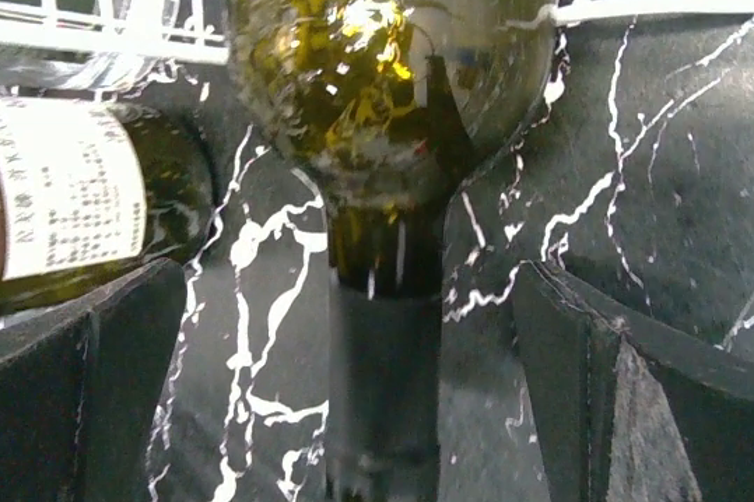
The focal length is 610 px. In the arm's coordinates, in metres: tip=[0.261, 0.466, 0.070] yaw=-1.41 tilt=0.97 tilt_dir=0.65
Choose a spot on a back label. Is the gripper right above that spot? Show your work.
Back label: pixel (53, 203)
Going straight down, the gripper lands at: (349, 275)
Error right in the picture ≈ -0.097 m
Error up in the picture ≈ 0.016 m
Picture right, in the arm's axes = (cos(yaw), sin(yaw)) = (cos(-1.41), sin(-1.41)) = (0.160, -0.987)
Picture up, in the arm's axes = (-sin(yaw), cos(yaw)) = (0.987, 0.160)
Move = error right * picture right + error up * picture up = -0.097 * (0.160, -0.987) + 0.016 * (0.987, 0.160) = (0.000, 0.098) m
New position = tip + move = (0.261, 0.466) + (0.000, 0.098) = (0.261, 0.564) m
Length of the move = sqrt(0.000^2 + 0.098^2) = 0.098 m
Lined up (within 0.02 m)? 0.098 >= 0.02, so no
